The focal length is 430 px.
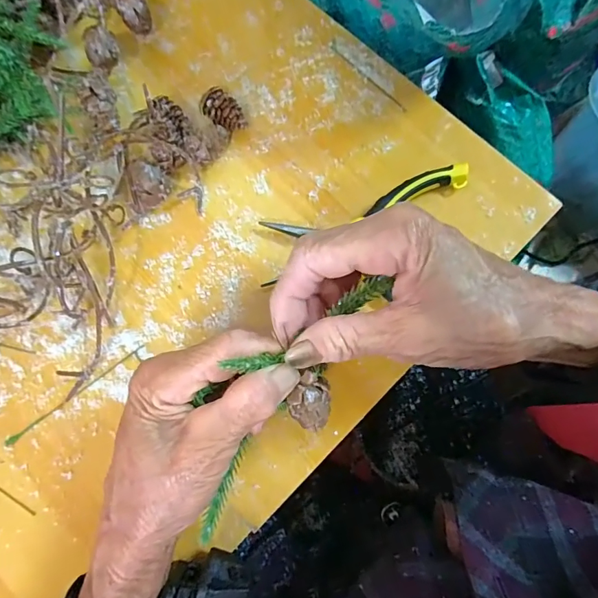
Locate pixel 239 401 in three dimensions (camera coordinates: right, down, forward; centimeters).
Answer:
(-2.6, 4.5, 18.9)

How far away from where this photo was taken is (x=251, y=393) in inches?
7.48

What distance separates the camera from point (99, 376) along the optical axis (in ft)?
0.92

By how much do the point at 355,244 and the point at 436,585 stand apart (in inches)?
8.06

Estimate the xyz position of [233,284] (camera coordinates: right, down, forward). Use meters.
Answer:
(-0.044, -0.009, 0.290)

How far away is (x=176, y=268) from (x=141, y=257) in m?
0.03

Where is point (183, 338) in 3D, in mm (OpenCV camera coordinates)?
(-76, 26, 285)

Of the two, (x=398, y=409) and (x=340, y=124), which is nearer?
(x=340, y=124)

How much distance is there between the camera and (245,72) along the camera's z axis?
1.063ft

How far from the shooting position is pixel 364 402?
27.7cm

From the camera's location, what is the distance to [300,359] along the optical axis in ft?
0.64

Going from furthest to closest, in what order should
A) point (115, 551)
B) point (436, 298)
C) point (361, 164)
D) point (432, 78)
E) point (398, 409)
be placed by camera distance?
point (432, 78)
point (398, 409)
point (361, 164)
point (115, 551)
point (436, 298)

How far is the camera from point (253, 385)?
19.2 centimetres

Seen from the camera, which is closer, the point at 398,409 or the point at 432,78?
the point at 398,409

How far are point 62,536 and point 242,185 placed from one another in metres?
0.25

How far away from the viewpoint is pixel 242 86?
321mm

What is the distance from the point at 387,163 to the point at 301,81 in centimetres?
9.1

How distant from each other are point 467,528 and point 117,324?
249mm

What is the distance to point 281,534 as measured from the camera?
14.97 inches

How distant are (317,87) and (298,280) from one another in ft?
0.66

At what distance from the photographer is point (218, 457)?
186mm

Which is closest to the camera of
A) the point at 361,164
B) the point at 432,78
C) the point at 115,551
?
the point at 115,551

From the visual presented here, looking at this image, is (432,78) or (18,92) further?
(432,78)
